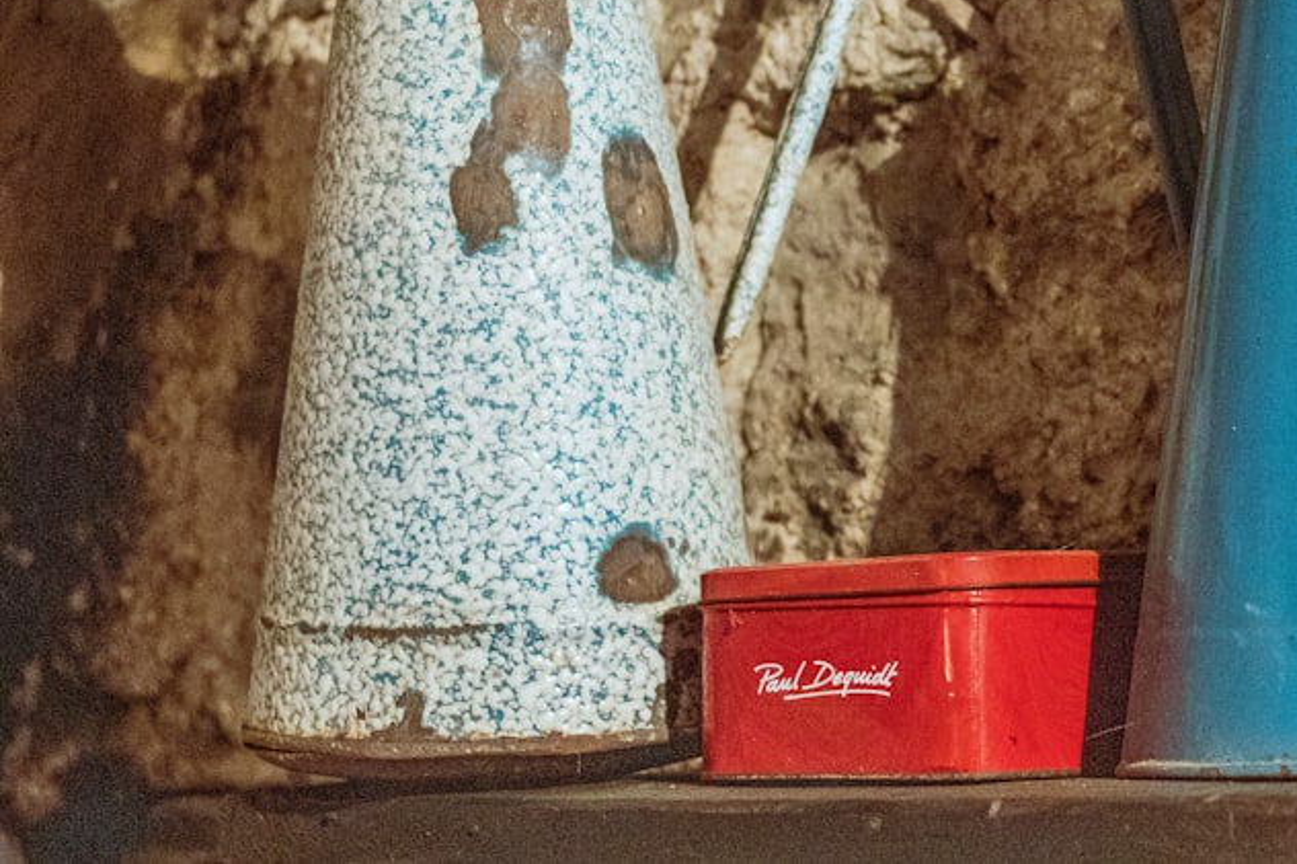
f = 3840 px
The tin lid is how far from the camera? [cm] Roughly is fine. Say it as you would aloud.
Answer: One hundred twenty-five centimetres.
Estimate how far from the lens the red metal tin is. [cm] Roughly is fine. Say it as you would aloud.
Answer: One hundred twenty-five centimetres.
